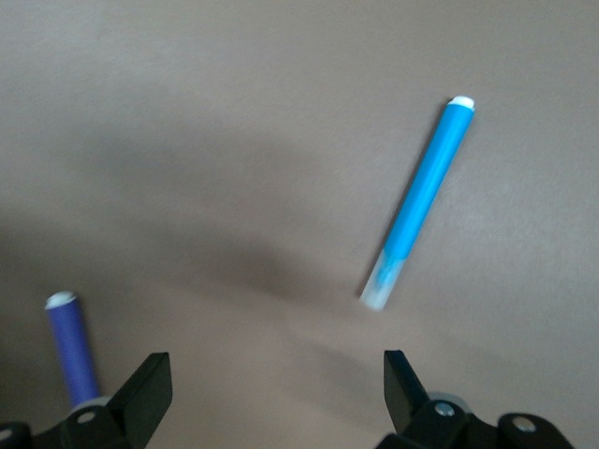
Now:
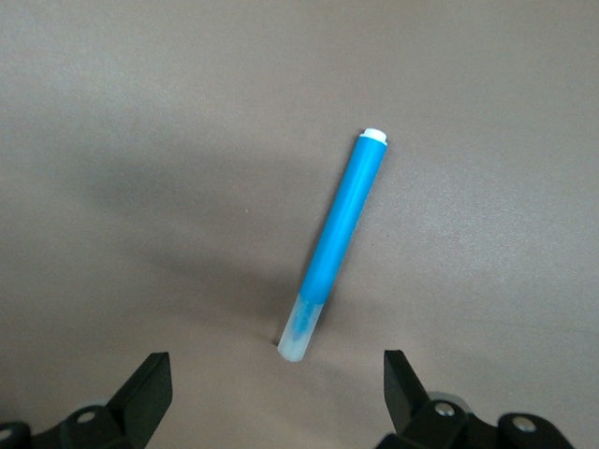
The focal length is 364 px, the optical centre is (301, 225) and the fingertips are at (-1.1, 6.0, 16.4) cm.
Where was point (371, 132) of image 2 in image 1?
[459, 99]
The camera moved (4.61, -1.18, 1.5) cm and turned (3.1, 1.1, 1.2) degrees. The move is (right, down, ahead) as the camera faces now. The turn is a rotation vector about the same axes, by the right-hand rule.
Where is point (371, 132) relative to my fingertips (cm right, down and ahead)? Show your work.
In image 1: (459, 99)
Lens distortion: small
With the camera's turn undone = (459, 99) rotated by (-3.1, -1.1, -1.2) degrees = (446, 118)
Disparity in x = 446 - 371 = 75 px
Pixels from centre = 446 - 301 = 145 px
Depth = (focal length * move right - pixels from centre * move ahead) / disparity = (364 * 4.61 - 145 * 1.5) / 75 = (1678.04 - 217.5) / 75 = 1460.54 / 75 = 19.5 cm
Right of the camera = (x - centre x) * depth / focal length = (371 - 301) * 19.5 / 364 = 3.8 cm
Down from the camera = (y - centre y) * depth / focal length = (132 - 225) * 19.5 / 364 = -5.0 cm
Offset = (right, down, depth) - fingertips = (3.8, -5.0, 19.5) - (-1.1, 6.0, 16.4) = (4.9, -11.0, 3.1) cm
Would the fingertips close on that exact spot? no
